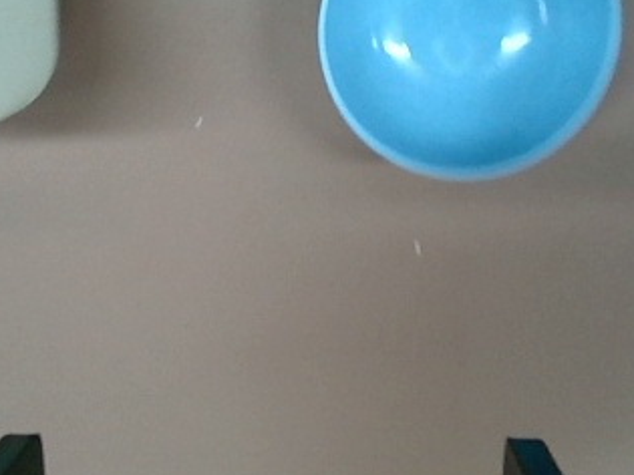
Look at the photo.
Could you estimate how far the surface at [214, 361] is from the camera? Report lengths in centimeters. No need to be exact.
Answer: Around 47 centimeters.
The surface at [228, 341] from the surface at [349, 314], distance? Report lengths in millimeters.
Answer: Around 74 millimeters.
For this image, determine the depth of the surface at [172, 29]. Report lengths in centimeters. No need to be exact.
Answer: Around 41 centimeters.
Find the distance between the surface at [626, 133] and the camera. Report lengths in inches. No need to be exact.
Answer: Around 16 inches.
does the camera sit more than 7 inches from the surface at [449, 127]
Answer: Yes.
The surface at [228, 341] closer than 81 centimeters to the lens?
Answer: Yes.
